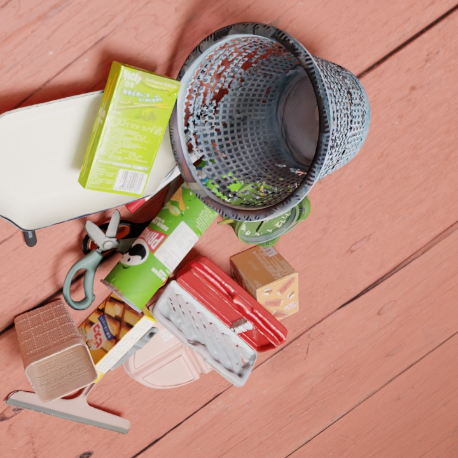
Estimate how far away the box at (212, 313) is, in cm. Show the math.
Edge pixels: (183, 266), (277, 347)
True span: about 19.5 cm
Span in pixels = sqrt((277 - 183)^2 + (347 - 266)^2) = 124 px
Focal length: about 580 px
Distance from the camera = focal length * true span / span in pixels = 580 * 19.5 / 124 = 91.2 cm
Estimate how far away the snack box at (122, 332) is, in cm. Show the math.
Edge pixels: (146, 306), (95, 382)
True span: about 14.1 cm
Span in pixels = sqrt((146 - 95)^2 + (382 - 306)^2) = 92 px
Distance from the camera = focal length * true span / span in pixels = 580 * 14.1 / 92 = 88.9 cm
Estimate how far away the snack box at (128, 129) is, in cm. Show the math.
Edge pixels: (146, 71), (109, 192)
True span: about 15.6 cm
Span in pixels = sqrt((146 - 109)^2 + (192 - 71)^2) = 127 px
Distance from the camera = focal length * true span / span in pixels = 580 * 15.6 / 127 = 71.2 cm
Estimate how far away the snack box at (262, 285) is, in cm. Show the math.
Edge pixels: (240, 251), (297, 311)
True span: about 13.9 cm
Span in pixels = sqrt((297 - 240)^2 + (311 - 251)^2) = 83 px
Distance from the camera = focal length * true span / span in pixels = 580 * 13.9 / 83 = 97.1 cm
